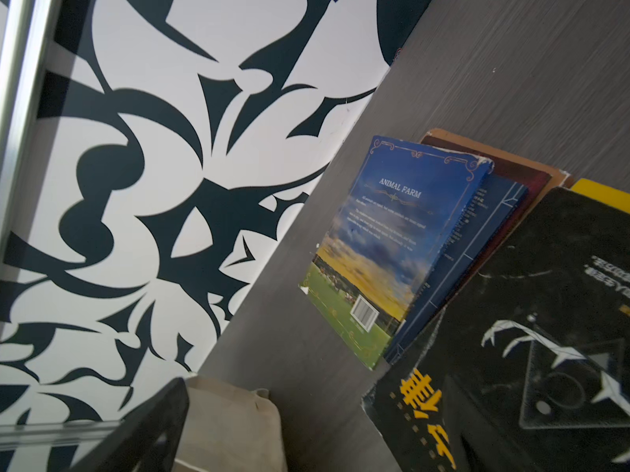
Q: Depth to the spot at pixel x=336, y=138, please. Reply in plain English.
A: From where the picture was taken, the spot at pixel x=336, y=138 is about 0.498 m away.
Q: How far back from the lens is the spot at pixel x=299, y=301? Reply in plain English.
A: The camera is separated from the spot at pixel x=299, y=301 by 0.453 m.
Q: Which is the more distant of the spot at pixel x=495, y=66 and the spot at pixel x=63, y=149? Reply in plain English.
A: Checking the spot at pixel x=495, y=66 against the spot at pixel x=63, y=149, the farther from the camera turns out to be the spot at pixel x=63, y=149.
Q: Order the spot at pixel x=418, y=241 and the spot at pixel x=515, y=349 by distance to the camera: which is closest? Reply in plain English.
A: Of the spot at pixel x=418, y=241 and the spot at pixel x=515, y=349, the shallower in depth is the spot at pixel x=515, y=349.
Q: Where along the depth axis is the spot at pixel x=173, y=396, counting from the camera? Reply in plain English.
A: The distance from the camera to the spot at pixel x=173, y=396 comes out to 0.085 m.
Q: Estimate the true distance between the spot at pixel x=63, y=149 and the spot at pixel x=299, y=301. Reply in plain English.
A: Between the spot at pixel x=63, y=149 and the spot at pixel x=299, y=301, the distance is 0.406 m.
